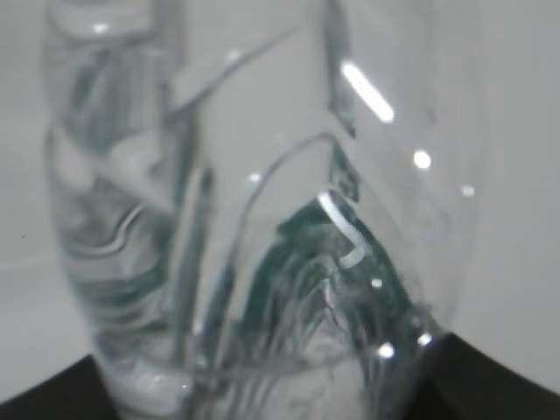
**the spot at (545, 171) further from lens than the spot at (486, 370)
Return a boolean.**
true

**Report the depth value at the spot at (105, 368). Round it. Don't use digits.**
seven centimetres

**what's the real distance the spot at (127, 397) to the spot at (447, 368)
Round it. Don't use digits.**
five centimetres

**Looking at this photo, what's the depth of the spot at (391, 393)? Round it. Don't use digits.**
nine centimetres

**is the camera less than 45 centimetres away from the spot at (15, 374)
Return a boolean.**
true

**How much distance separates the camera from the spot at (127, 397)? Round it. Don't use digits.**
seven centimetres

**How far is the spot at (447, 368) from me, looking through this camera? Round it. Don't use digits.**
seven centimetres

